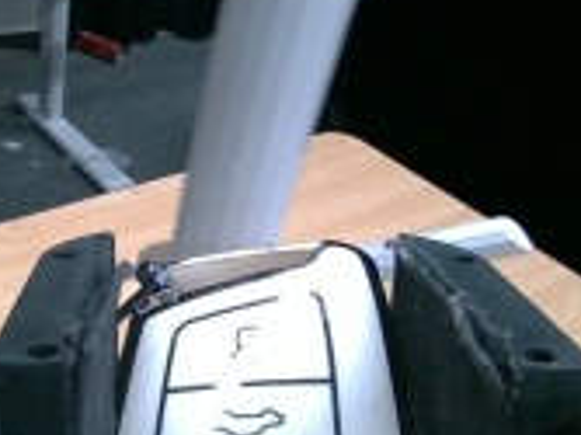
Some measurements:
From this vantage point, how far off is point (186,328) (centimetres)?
Roughly 10.4 centimetres.
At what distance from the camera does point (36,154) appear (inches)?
Roughly 67.1 inches.
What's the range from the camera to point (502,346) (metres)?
Roughly 0.079 metres.
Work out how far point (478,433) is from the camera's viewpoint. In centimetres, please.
Roughly 8.1 centimetres.
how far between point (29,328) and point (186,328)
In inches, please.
Roughly 1.2 inches.
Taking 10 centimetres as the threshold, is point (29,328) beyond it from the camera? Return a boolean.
False
